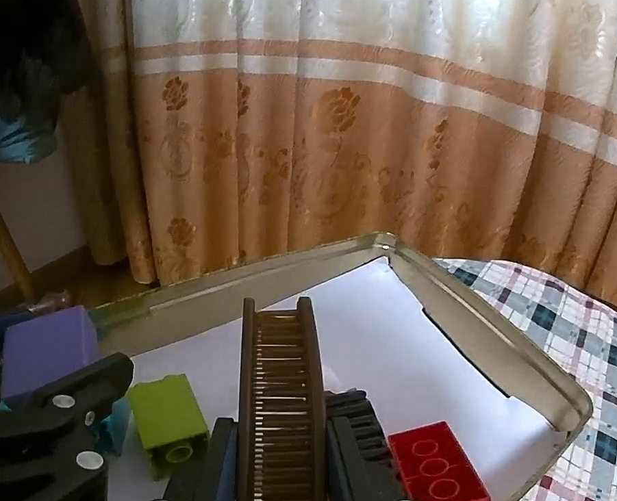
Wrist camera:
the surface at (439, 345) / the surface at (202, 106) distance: 0.759 m
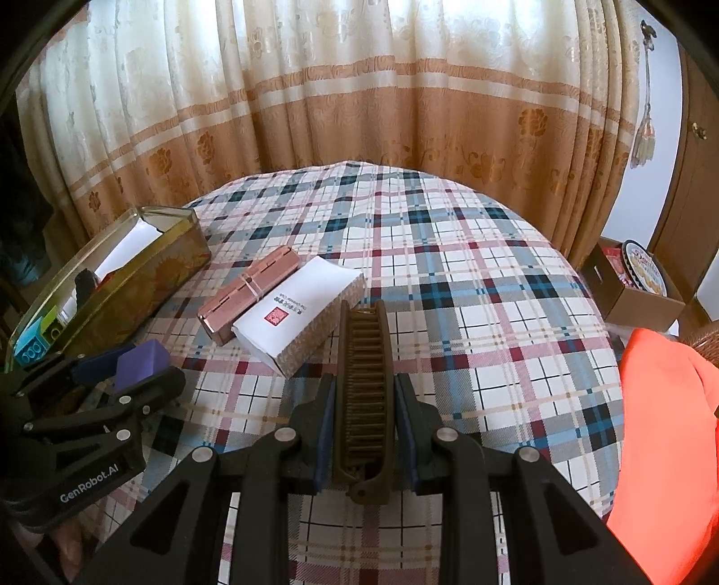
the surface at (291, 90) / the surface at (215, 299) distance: 0.513 m
